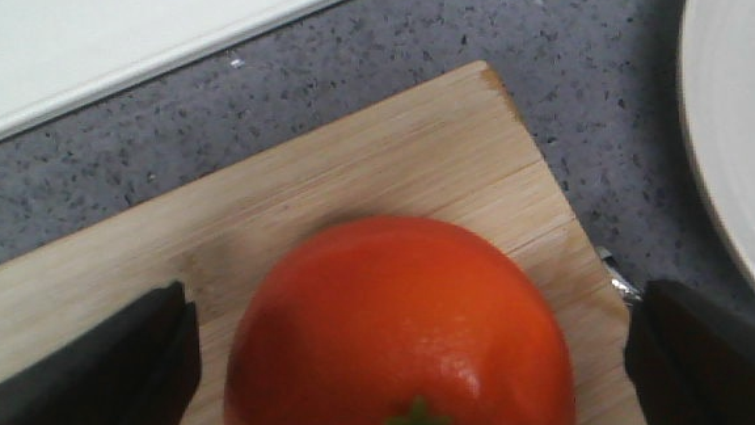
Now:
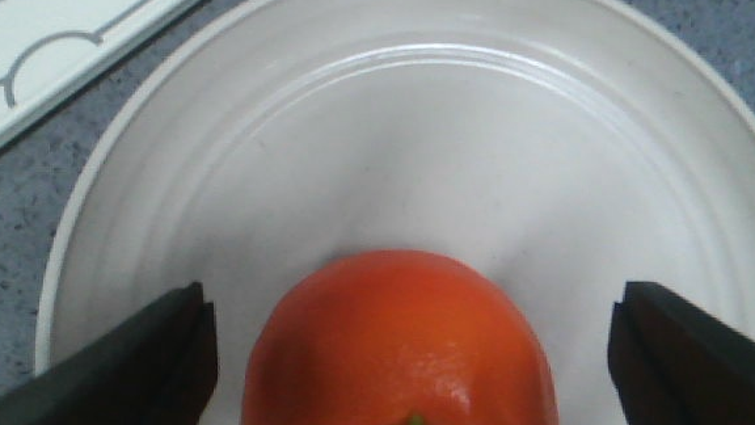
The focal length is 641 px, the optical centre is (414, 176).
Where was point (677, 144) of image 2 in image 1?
out of view
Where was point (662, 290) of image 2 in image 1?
on the gripper
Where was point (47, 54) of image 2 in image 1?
out of view
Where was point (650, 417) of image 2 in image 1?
on the gripper
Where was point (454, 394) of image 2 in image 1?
moved
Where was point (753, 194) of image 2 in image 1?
out of view
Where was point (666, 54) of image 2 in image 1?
out of view
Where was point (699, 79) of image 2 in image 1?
out of view
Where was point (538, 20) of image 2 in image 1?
out of view
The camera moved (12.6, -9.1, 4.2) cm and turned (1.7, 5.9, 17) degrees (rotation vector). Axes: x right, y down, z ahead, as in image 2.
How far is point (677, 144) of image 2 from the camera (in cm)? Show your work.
In image 1: out of view, so can't triangulate
Depth ≈ 19.4 cm
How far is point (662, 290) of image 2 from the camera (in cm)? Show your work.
In image 1: it moves with the camera, so can't triangulate
Depth ≈ 10.0 cm
